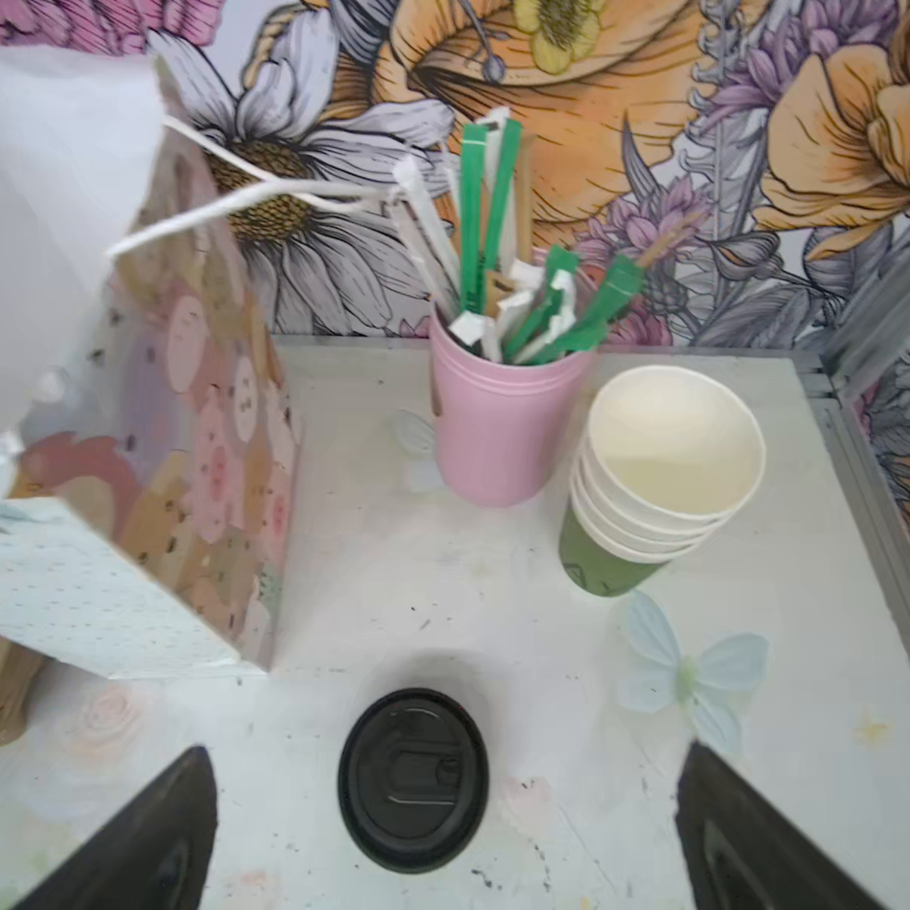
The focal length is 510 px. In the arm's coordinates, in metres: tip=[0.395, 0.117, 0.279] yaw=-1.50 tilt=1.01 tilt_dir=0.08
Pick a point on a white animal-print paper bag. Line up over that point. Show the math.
White animal-print paper bag: pixel (62, 513)
Spot straight below the gripper: (444, 799)
Error right in the picture: about -0.114 m
Error up in the picture: about 0.068 m
Picture right, in the arm's axes = (cos(yaw), sin(yaw)) = (cos(-1.50), sin(-1.50)) = (0.071, -0.997)
Picture up, in the arm's axes = (-sin(yaw), cos(yaw)) = (0.997, 0.071)
Move = error right * picture right + error up * picture up = -0.114 * (0.071, -0.997) + 0.068 * (0.997, 0.071) = (0.060, 0.118) m
New position = tip + move = (0.395, 0.117) + (0.060, 0.118) = (0.455, 0.235) m
Length of the move = sqrt(0.060^2 + 0.118^2) = 0.132 m
Lined up before the move (within 0.02 m)? 0.132 >= 0.02, so no
